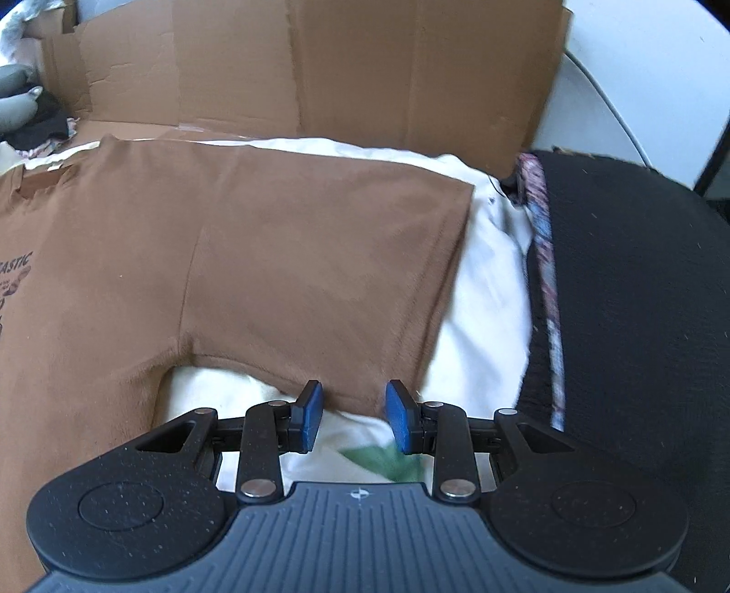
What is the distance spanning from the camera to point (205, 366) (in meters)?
0.153

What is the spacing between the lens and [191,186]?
9.42 inches

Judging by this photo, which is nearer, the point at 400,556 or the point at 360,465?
the point at 400,556

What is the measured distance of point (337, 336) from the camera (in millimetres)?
169

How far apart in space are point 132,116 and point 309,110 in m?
0.359

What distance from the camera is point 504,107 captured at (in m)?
0.240

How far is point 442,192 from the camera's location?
246mm

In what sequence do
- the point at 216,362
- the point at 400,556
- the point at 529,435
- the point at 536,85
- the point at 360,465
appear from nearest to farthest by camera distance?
the point at 400,556 < the point at 529,435 < the point at 360,465 < the point at 216,362 < the point at 536,85

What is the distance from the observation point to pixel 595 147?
242 millimetres

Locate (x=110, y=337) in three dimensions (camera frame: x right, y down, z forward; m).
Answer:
(-0.141, 0.016, 0.148)

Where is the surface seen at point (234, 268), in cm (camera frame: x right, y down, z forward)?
(-7.7, -2.3, 18.8)

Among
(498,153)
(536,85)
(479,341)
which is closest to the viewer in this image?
(479,341)

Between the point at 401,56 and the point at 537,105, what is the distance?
0.125 m

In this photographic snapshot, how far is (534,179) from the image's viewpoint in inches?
5.29

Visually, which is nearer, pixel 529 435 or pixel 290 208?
pixel 529 435

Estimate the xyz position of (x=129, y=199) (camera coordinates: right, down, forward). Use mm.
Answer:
(-202, -93, 229)

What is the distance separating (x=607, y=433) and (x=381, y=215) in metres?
0.191

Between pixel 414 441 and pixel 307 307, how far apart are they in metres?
0.107

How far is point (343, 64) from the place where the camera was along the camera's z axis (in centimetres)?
25.9

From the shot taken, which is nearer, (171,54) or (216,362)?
(216,362)

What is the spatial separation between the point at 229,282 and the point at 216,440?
0.122 metres

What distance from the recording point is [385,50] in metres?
0.235

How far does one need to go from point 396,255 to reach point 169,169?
228 millimetres
